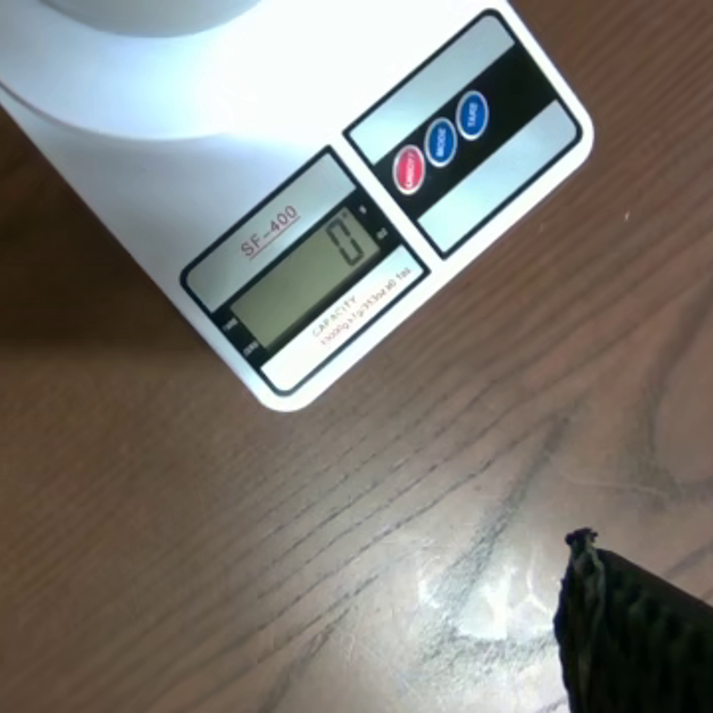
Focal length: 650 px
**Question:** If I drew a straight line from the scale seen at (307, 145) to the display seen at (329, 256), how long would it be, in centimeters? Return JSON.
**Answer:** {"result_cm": 3.7}

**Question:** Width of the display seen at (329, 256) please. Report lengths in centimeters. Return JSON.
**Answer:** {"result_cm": 1.9}

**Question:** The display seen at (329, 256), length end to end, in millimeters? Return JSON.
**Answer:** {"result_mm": 51}

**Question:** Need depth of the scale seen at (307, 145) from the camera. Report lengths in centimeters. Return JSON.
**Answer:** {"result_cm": 21.3}

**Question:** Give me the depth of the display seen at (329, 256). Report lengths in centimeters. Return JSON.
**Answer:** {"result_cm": 21.7}

